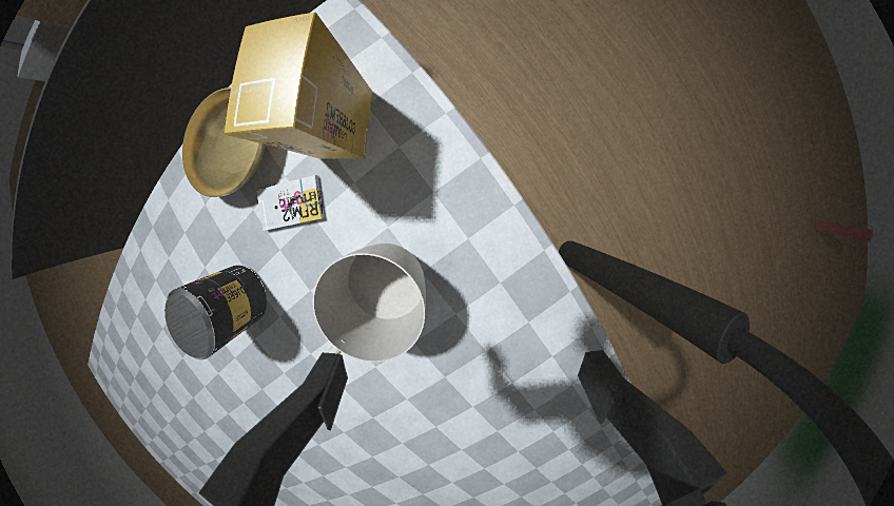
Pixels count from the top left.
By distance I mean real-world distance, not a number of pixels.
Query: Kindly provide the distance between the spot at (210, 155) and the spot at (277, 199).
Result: 0.123 m.
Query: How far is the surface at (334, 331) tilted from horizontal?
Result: 88°.
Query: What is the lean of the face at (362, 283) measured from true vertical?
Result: 90°.
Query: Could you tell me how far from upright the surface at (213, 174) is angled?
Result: 55°.
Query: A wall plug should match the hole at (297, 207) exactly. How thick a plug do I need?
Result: 0.023 m.
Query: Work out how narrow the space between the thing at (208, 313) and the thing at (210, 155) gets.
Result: 0.082 m.
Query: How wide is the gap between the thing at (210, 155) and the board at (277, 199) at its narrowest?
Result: 0.015 m.
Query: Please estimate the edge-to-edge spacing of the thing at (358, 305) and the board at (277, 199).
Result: 0.052 m.
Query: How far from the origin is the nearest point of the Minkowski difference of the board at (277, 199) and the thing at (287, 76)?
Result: 0.018 m.
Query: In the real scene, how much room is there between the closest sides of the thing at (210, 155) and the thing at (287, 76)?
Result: 0.054 m.
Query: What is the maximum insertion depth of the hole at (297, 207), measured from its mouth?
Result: 0.005 m.
